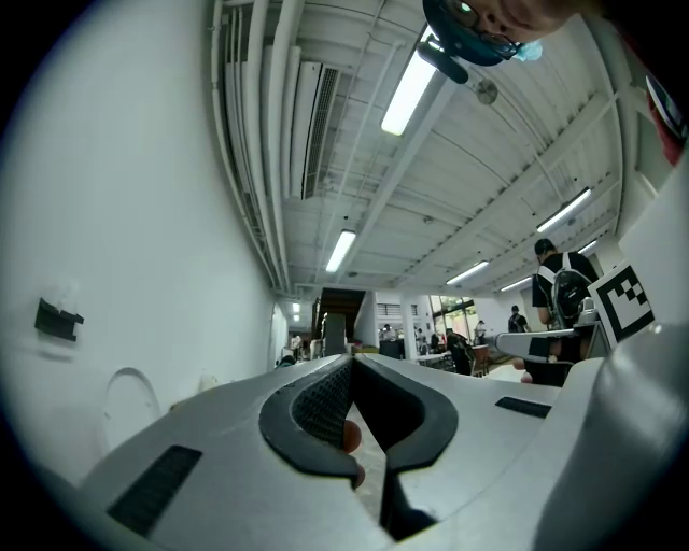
So how far away from us is pixel column 247, row 333 in this picture? Measure in m. No need to be exact. Format: JSON
Answer: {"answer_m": 2.2}
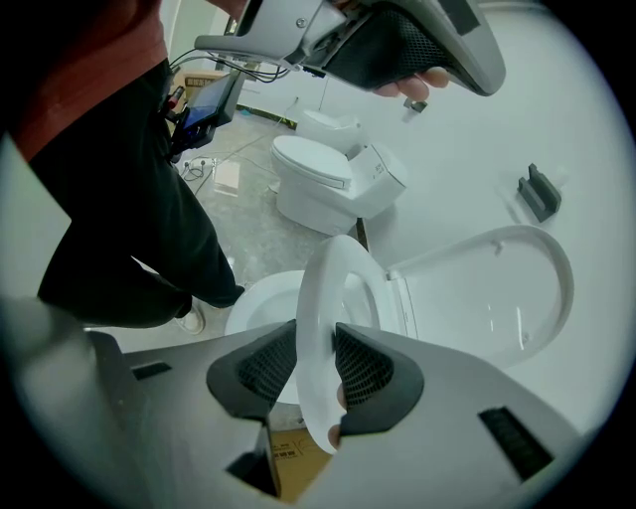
So how far away from us is pixel column 266, row 123 in this picture? Measure in m. No need to be exact. Format: JSON
Answer: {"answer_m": 1.5}
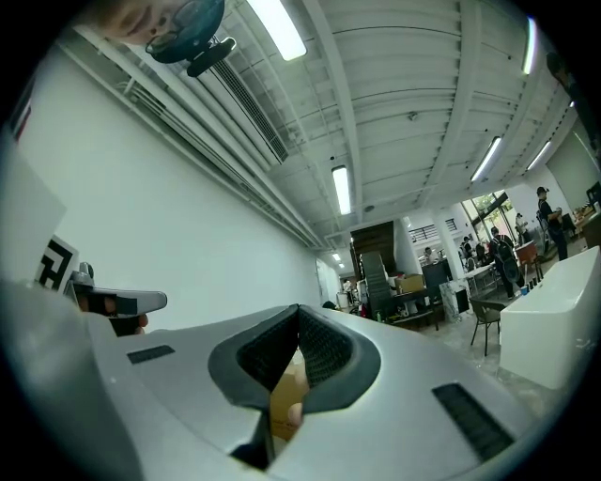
So how far away from us is pixel column 310, row 223 in this picture? Measure in m. No need to be exact. Format: JSON
Answer: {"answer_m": 3.4}
